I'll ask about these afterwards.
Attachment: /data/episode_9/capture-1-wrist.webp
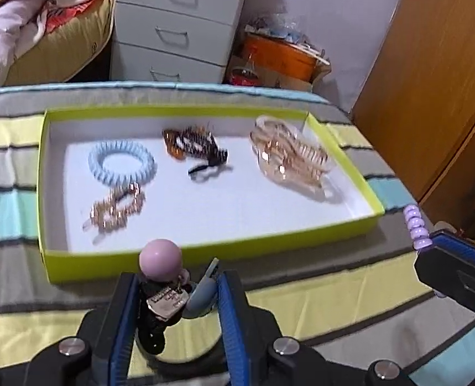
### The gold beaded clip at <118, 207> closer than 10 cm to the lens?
No.

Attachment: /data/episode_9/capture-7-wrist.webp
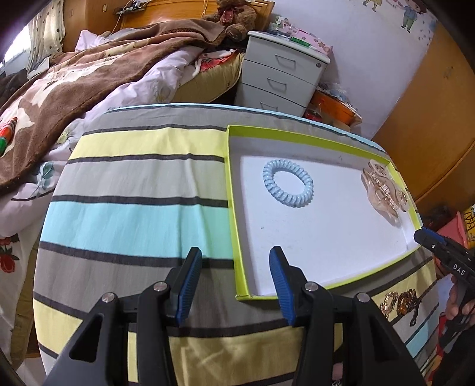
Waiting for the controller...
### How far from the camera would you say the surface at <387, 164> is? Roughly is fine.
Around 22 cm.

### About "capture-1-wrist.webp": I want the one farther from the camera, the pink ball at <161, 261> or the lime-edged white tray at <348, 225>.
The lime-edged white tray.

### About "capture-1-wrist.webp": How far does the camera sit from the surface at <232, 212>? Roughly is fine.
Around 27 cm.

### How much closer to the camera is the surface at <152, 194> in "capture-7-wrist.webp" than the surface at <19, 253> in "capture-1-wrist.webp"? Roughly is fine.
4 cm.

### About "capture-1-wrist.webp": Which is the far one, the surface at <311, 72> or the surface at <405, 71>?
The surface at <311, 72>.

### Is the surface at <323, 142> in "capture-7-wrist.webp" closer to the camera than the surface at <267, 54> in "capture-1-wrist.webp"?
Yes.

